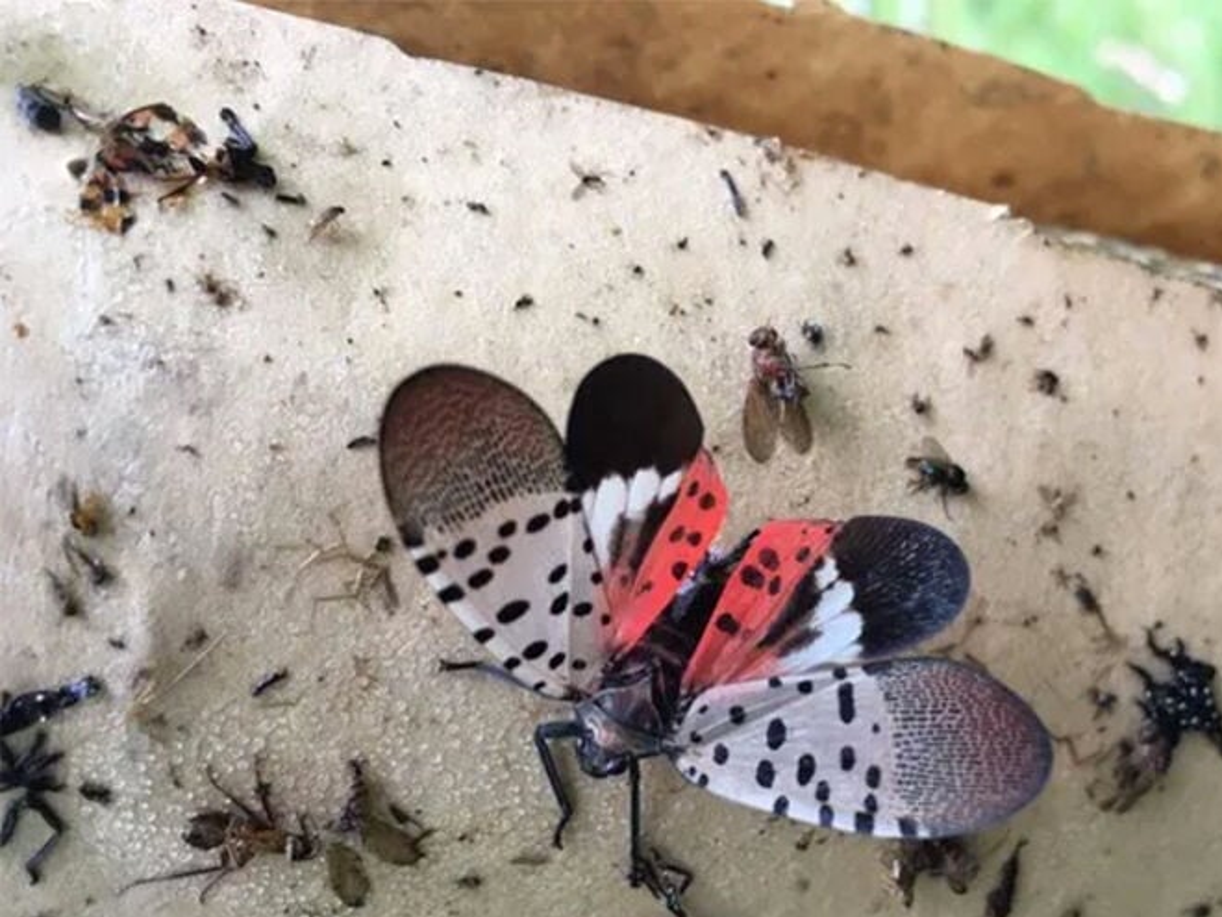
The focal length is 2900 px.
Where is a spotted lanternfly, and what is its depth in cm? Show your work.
Pixel: (702, 615)
Edge pixels: (386, 427), (1030, 799)
Span in the image = √((1030 − 386)² + (799 − 427)²) = 744 px
Actual span ≈ 4.1 cm
Distance = focal length × actual span / span in the image = 2900 × 4.1 / 744 = 16.0 cm
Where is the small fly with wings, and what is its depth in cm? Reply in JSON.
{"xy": [776, 397], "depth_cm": 16.6}
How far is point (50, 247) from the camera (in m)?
0.16
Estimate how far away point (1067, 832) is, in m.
0.18
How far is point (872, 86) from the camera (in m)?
0.20
